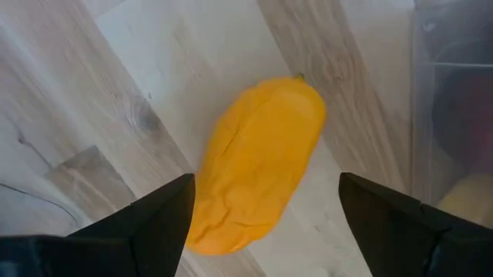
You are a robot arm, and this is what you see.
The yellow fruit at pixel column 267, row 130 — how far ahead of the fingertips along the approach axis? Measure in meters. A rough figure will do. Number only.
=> 0.03
